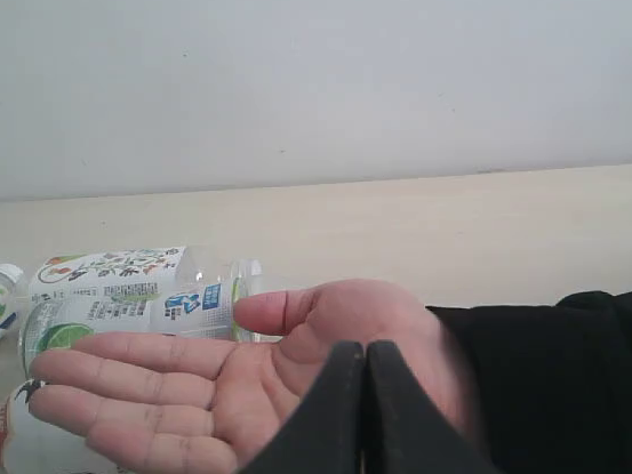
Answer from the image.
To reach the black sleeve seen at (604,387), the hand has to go right.
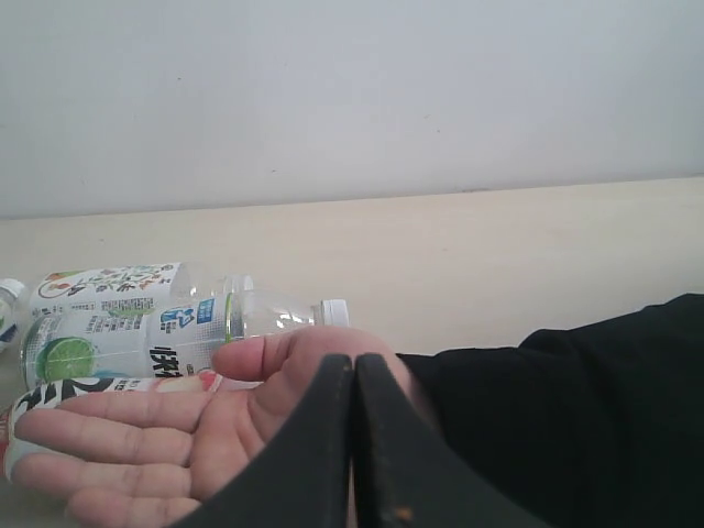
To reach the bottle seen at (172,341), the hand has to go left.
